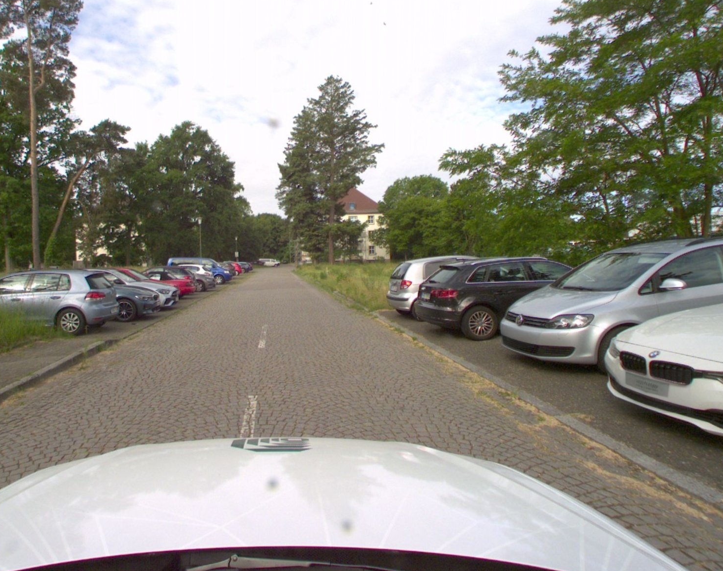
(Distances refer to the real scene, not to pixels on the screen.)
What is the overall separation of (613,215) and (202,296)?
1572 centimetres

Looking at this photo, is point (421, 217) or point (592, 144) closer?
point (592, 144)

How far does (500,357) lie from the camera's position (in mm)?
7733

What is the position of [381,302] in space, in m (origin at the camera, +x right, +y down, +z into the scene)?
(0.47, 0.51, 14.89)

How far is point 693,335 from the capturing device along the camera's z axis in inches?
181

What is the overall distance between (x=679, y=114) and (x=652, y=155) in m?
2.21

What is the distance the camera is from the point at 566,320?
668cm

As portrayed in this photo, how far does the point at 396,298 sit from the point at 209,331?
4627 millimetres

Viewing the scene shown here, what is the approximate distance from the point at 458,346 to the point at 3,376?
7.11 meters

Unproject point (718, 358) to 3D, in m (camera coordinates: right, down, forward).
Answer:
(2.59, 0.52, 4.24)

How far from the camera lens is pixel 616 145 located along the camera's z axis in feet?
45.2

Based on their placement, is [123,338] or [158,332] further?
[158,332]

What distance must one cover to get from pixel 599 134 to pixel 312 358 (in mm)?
11404

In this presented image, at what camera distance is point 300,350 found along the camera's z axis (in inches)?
316

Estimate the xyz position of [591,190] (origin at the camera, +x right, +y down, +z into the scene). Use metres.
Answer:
(6.31, -2.73, 15.09)

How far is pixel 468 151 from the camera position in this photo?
635 inches

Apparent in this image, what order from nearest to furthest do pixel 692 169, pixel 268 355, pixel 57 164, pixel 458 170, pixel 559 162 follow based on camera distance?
1. pixel 268 355
2. pixel 692 169
3. pixel 559 162
4. pixel 458 170
5. pixel 57 164

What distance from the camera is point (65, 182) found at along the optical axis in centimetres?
5122

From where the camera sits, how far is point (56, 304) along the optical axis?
9443 millimetres

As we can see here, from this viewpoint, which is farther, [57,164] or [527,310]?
[57,164]

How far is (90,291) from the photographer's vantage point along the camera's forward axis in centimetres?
974

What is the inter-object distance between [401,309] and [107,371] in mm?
8148

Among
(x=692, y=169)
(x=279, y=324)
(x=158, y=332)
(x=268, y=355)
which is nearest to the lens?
(x=268, y=355)
